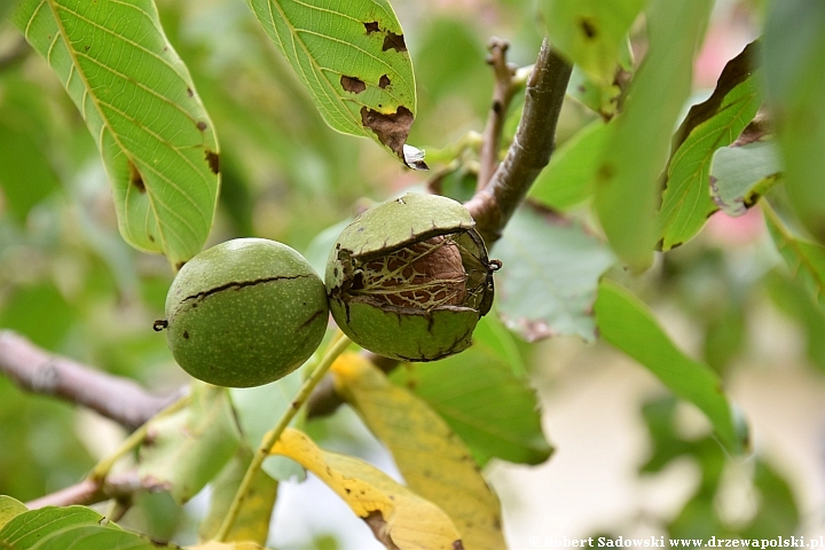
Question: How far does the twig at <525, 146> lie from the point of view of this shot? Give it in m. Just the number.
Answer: 0.355

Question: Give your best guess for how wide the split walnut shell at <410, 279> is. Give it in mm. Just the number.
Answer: 47

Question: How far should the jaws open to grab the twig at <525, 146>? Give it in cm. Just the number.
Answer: 1.1

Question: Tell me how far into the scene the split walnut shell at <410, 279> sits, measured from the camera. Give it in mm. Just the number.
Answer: 348

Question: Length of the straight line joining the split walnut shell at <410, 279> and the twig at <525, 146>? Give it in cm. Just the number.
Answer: 5.2

